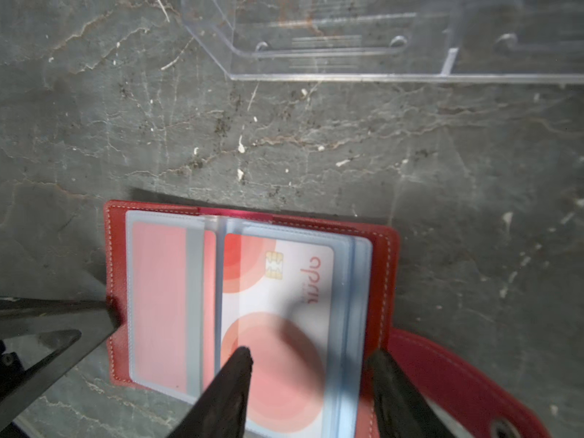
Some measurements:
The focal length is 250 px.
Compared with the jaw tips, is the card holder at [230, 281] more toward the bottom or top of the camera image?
top

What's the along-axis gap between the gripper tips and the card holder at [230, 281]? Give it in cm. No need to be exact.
3 cm

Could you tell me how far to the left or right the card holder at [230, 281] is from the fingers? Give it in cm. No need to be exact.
left by 4 cm

